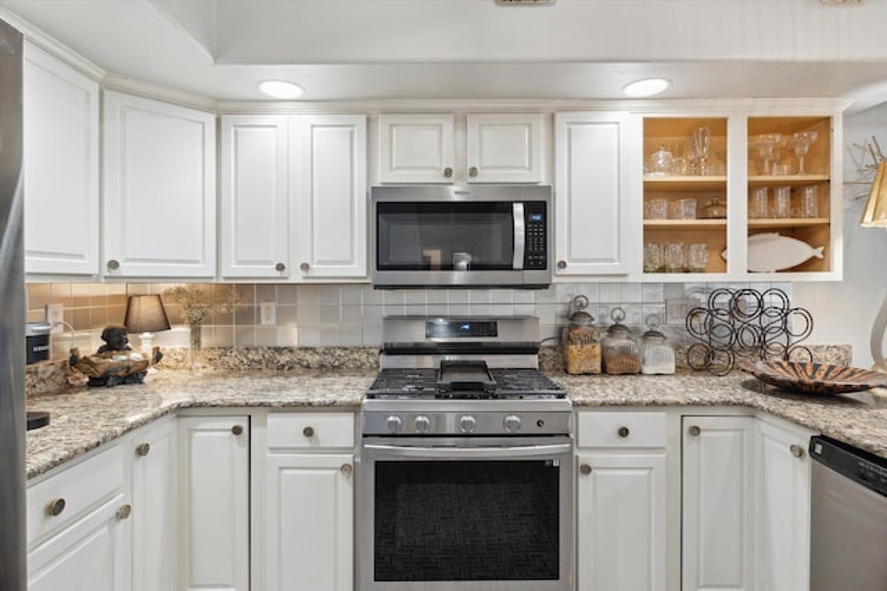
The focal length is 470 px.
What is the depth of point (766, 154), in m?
2.195
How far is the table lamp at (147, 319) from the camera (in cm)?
219.5
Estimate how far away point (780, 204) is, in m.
2.180
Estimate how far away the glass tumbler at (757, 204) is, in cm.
219.5
